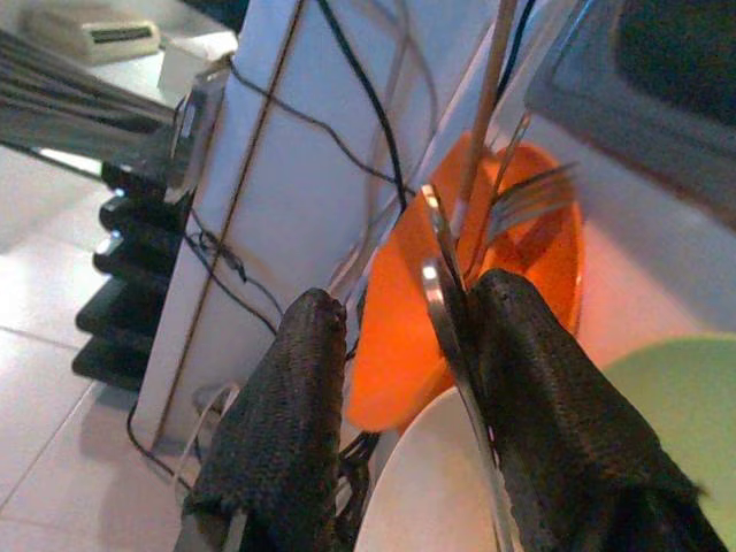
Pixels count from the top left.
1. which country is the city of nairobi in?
kenya
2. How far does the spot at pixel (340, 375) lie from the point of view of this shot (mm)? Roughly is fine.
about 80 mm
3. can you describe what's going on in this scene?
a gripper with two dark, textured fingers is reaching over a light surface with an orange container holding utensils, plus a white dish and a green one. a thin metal utensil sits by the right finger. dark cables run across the background, and there's a pale tiled floor off to the left.
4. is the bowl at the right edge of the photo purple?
no, it's light green
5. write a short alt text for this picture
dark gripper fingers beside a metal utensil, in front of an orange container of utensils and some dishes.
